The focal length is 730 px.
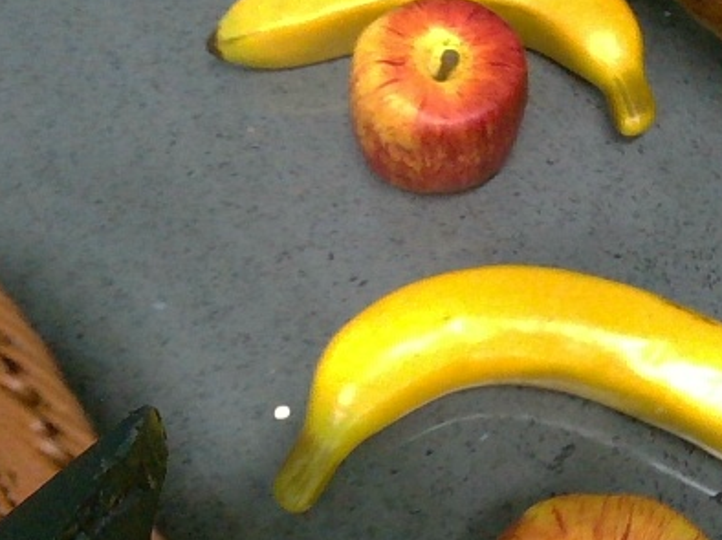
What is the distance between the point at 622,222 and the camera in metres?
0.278

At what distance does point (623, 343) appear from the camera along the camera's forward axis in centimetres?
21.9

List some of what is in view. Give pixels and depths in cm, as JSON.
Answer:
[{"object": "long curved yellow banana", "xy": [578, 346], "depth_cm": 22.2}, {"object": "grey table", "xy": [81, 90], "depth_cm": 34.4}]

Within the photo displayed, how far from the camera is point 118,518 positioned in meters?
0.086

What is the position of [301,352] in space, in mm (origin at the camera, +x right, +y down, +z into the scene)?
(-22, 30, 270)

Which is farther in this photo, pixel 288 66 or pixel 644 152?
pixel 288 66

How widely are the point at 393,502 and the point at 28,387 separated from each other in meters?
0.118

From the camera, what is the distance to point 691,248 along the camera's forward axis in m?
0.270

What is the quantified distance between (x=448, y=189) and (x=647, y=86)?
3.51 inches

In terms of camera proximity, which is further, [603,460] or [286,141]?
[286,141]

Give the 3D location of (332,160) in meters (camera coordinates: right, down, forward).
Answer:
(-0.012, -0.046, 0.309)

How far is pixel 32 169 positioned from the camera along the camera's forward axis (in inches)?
12.73

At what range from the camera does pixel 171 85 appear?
34.0 cm

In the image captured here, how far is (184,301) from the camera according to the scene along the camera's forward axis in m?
0.285

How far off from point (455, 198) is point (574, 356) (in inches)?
3.69

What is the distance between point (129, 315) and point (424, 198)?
12.4cm

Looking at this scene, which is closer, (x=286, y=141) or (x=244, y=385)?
(x=244, y=385)

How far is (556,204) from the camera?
0.936ft
